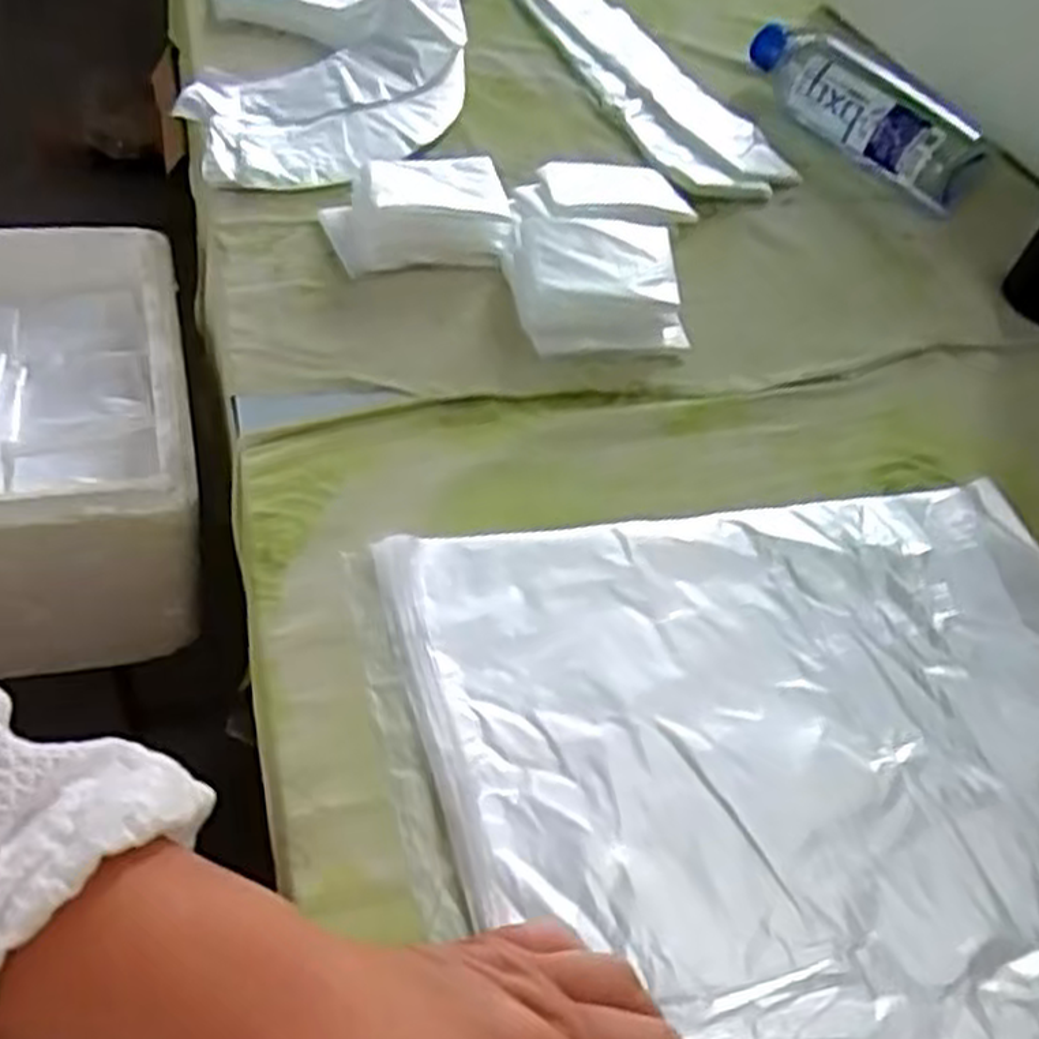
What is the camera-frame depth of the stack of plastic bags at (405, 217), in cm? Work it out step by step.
Opposite edges: (320, 222), (510, 207)
Actual size across the line of sight ≈ 11.8 cm
Size in the image = √((510 − 320)² + (222 − 207)²) = 191 px
Focal length ≈ 1020 px
Depth = focal length × actual size / size in the image = 1020 × 11.8 / 191 = 63.0 cm
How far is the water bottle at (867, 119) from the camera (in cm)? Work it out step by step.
Opposite edges: (755, 33), (964, 175)
Actual size across the line of sight ≈ 18.4 cm
Size in the image = √((964 − 755)² + (175 − 33)²) = 253 px
Depth = focal length × actual size / size in the image = 1020 × 18.4 / 253 = 74.2 cm
